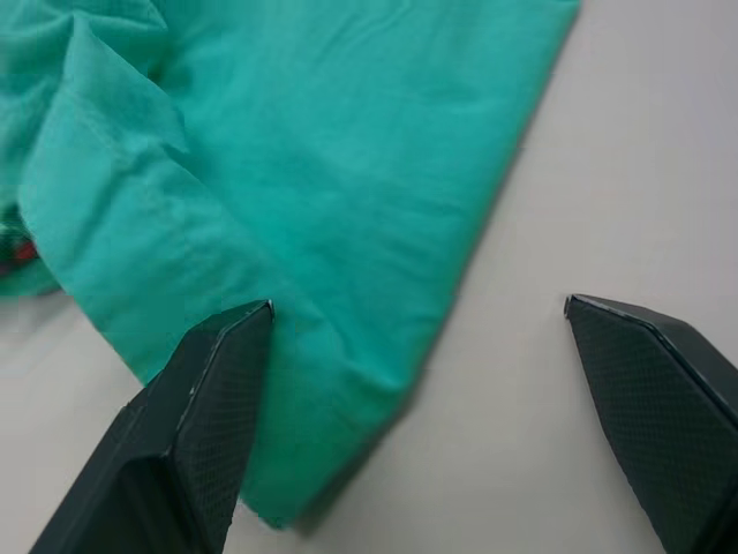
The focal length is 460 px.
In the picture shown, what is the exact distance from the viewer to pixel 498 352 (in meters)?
0.100

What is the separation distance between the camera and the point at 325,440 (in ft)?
0.308

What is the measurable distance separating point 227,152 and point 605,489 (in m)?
0.122

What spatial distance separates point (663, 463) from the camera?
70 millimetres

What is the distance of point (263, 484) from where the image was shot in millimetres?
94

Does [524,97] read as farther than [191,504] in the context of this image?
Yes

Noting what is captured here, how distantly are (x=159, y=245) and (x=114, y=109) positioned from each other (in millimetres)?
41

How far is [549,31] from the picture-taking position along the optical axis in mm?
112

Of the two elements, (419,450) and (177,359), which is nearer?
(177,359)

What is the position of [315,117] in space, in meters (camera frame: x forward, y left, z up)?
(0.120, 0.014, 0.042)

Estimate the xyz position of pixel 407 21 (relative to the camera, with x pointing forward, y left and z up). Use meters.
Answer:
(0.119, -0.010, 0.067)

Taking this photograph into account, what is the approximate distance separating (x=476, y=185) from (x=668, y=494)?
0.225 ft

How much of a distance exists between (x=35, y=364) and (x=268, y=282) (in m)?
0.137

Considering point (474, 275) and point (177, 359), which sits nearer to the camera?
point (177, 359)

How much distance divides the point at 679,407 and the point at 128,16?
177 mm

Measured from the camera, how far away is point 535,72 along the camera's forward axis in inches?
4.29

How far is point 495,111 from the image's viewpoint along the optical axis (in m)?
0.107

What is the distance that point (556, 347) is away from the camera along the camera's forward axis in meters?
0.098

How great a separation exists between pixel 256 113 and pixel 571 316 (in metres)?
0.098

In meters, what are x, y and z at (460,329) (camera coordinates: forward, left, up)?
(0.102, -0.021, -0.012)

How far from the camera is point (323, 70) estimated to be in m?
0.123
